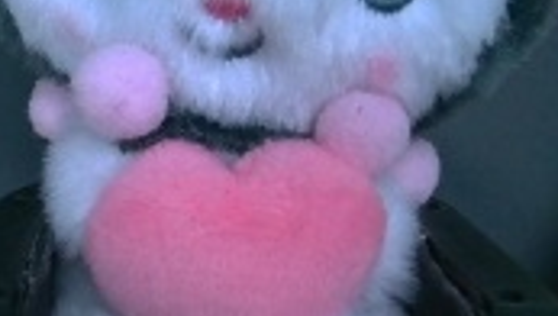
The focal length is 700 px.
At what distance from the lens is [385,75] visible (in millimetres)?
73

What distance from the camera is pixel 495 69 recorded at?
80 millimetres

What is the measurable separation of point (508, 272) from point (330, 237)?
2.4 cm

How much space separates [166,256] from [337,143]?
0.021 metres

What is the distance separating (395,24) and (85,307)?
44 millimetres

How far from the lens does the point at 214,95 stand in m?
0.072

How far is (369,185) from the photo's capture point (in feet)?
0.249

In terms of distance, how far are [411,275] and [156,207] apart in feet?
0.124

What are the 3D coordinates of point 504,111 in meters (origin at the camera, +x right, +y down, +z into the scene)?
(0.054, -0.011, 0.185)

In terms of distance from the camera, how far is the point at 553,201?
18.6 centimetres

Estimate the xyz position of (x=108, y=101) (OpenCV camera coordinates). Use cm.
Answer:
(-1.7, -0.6, 6.9)

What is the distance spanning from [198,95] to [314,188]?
0.049 ft

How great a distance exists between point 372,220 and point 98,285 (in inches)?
1.15

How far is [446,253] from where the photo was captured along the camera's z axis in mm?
87

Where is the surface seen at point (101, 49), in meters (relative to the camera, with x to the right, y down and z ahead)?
(-0.018, -0.011, 0.070)

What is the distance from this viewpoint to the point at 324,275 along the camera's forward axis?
70 millimetres

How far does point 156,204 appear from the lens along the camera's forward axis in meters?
0.068

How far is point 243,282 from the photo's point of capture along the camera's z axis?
0.219 feet
